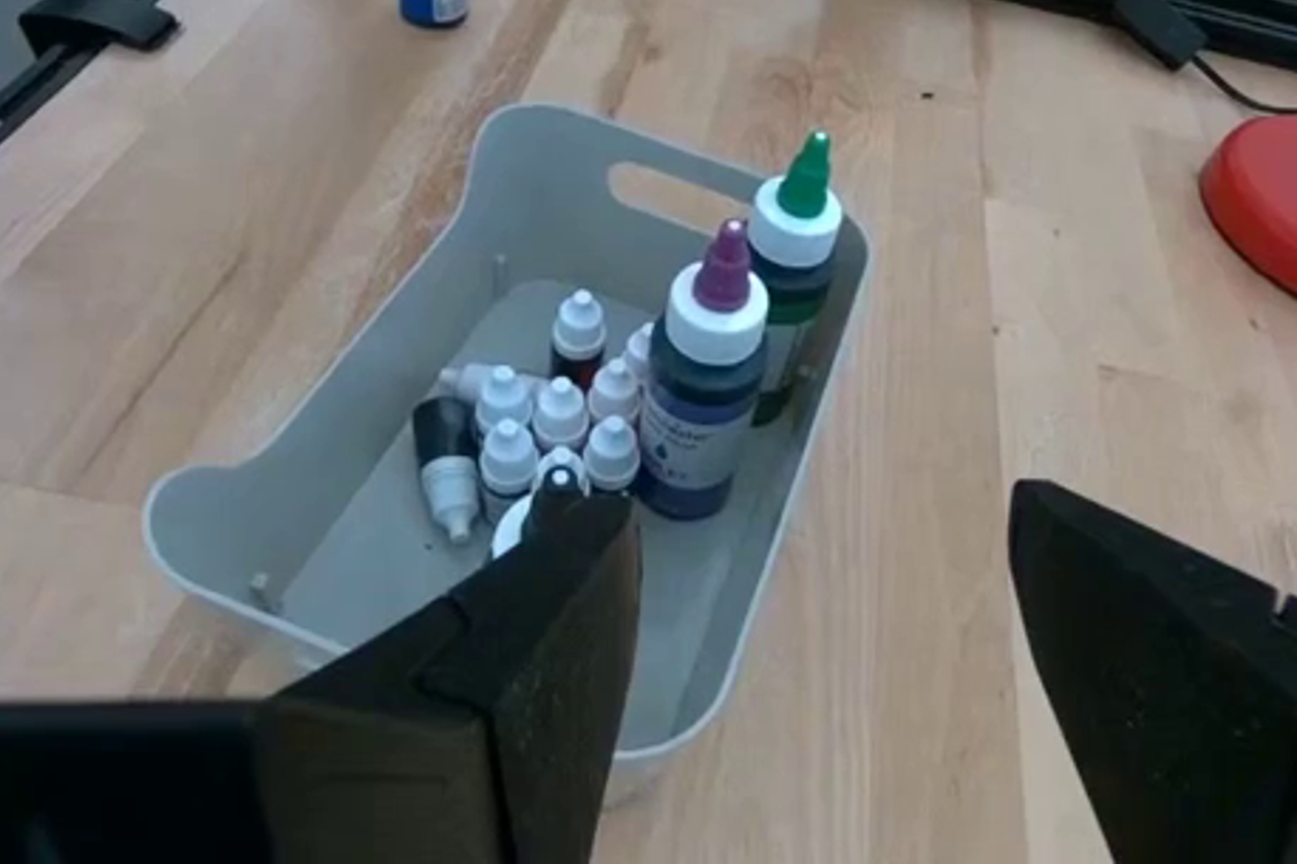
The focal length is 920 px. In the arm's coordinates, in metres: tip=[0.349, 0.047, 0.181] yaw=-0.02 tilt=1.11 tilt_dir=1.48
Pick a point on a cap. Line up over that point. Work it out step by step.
Cap: at (581, 313)
Where the gripper would land: below the image
Gap right in the image ≈ -0.045 m
Gap up in the image ≈ 0.159 m
Image right, in the arm's axes = (cos(yaw), sin(yaw)) = (cos(-0.02), sin(-0.02)) = (1.000, -0.020)
Image up, in the arm's axes = (-sin(yaw), cos(yaw)) = (0.020, 1.000)
Move = gap right * image right + gap up * image up = -0.045 * (1.000, -0.020) + 0.159 * (0.020, 1.000) = (-0.042, 0.160) m
Goal = tip + move = (0.349, 0.047) + (-0.042, 0.160) = (0.307, 0.207) m
Distance to move = sqrt((-0.042)^2 + 0.160^2) = 0.165 m
Lined up before the move (within 0.02 m)? 0.165 >= 0.02, so no
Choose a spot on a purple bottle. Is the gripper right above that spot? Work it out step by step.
Purple bottle: at (709, 349)
Where the gripper would land: below the image
Gap right in the image ≈ -0.006 m
Gap up in the image ≈ 0.113 m
Image right, in the arm's axes = (cos(yaw), sin(yaw)) = (cos(-0.02), sin(-0.02)) = (1.000, -0.020)
Image up, in the arm's axes = (-sin(yaw), cos(yaw)) = (0.020, 1.000)
Move = gap right * image right + gap up * image up = -0.006 * (1.000, -0.020) + 0.113 * (0.020, 1.000) = (-0.004, 0.113) m
Goal = tip + move = (0.349, 0.047) + (-0.004, 0.113) = (0.345, 0.160) m
Distance to move = sqrt((-0.004)^2 + 0.113^2) = 0.113 m
Lined up (within 0.02 m)? 0.113 >= 0.02, so no
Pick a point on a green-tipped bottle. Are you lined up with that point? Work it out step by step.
Green-tipped bottle: at (797, 216)
Where the gripper would land: below the image
Gap right in the image ≈ 0.017 m
Gap up in the image ≈ 0.154 m
Image right, in the arm's axes = (cos(yaw), sin(yaw)) = (cos(-0.02), sin(-0.02)) = (1.000, -0.020)
Image up, in the arm's axes = (-sin(yaw), cos(yaw)) = (0.020, 1.000)
Move = gap right * image right + gap up * image up = 0.017 * (1.000, -0.020) + 0.154 * (0.020, 1.000) = (0.020, 0.154) m
Goal = tip + move = (0.349, 0.047) + (0.020, 0.154) = (0.369, 0.201) m
Distance to move = sqrt(0.020^2 + 0.154^2) = 0.155 m
Lined up (within 0.02 m)? 0.155 >= 0.02, so no
